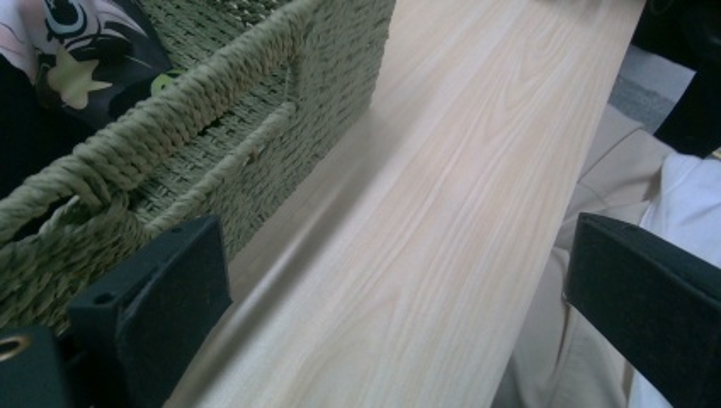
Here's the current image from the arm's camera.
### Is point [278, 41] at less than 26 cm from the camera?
yes

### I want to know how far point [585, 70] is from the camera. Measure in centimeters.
roughly 34 cm

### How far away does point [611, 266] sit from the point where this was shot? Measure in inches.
roughly 3 in

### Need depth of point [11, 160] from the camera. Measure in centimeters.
roughly 15 cm

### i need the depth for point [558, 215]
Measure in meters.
roughly 0.26 m

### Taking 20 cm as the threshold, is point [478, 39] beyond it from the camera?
yes

